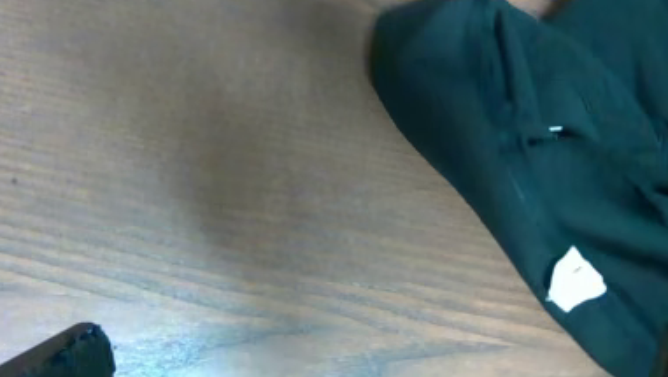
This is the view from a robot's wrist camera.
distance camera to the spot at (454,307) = 311 millimeters
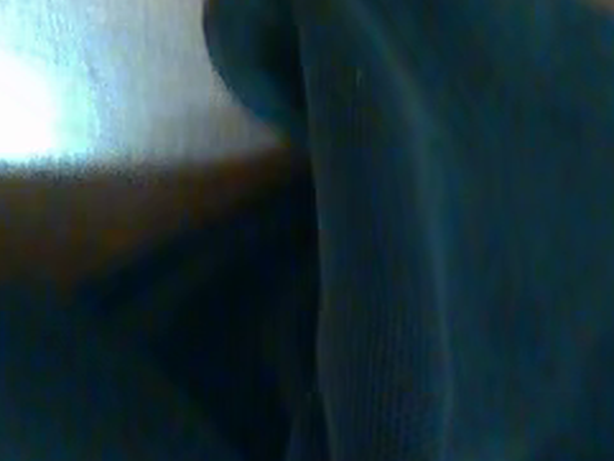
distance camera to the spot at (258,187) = 192 millimeters
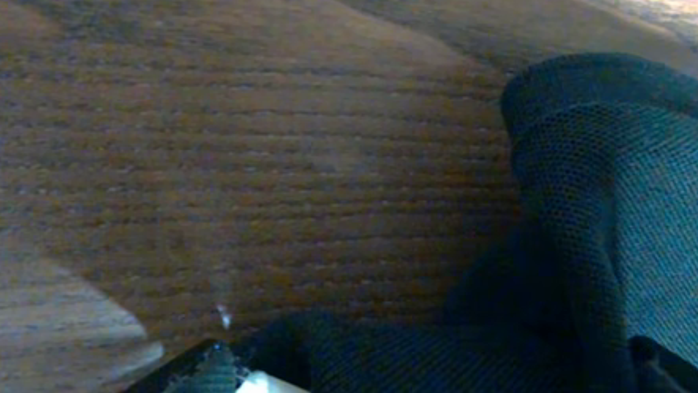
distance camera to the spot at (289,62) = 93 millimeters
